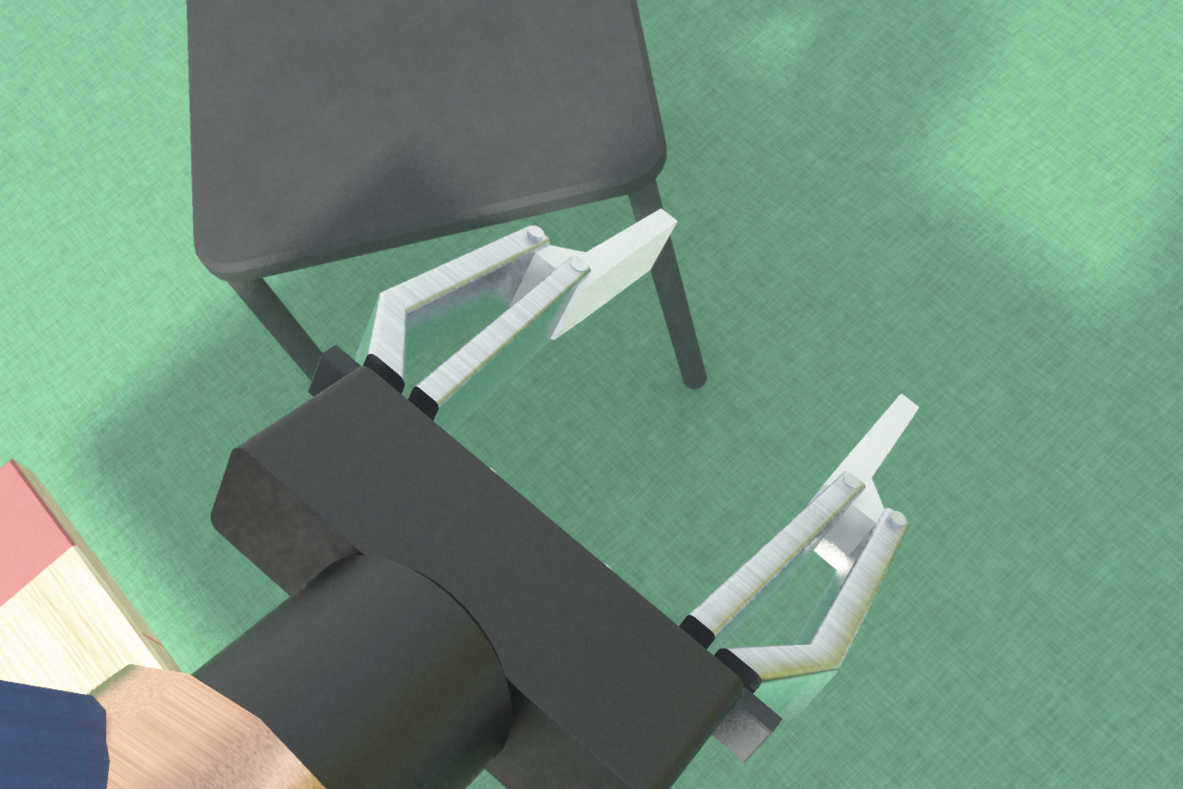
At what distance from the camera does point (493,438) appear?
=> 1.69 metres.
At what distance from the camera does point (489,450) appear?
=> 1.69 metres.
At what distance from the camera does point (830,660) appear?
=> 0.33 metres.
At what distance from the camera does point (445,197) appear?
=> 1.29 metres.
